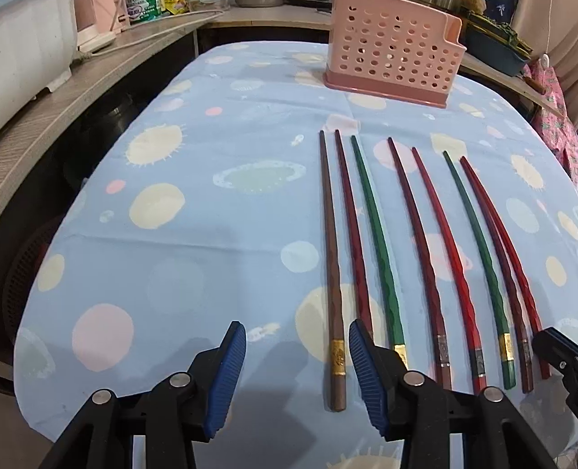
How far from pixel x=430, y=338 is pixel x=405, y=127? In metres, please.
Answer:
0.235 m.
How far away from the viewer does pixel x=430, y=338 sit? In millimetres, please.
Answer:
148 mm.
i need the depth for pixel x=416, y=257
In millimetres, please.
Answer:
182 mm.
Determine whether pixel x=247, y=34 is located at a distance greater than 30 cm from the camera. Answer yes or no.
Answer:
Yes.
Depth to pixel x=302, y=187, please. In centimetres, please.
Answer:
21.7 cm.
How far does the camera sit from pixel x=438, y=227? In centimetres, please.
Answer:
20.0 cm.
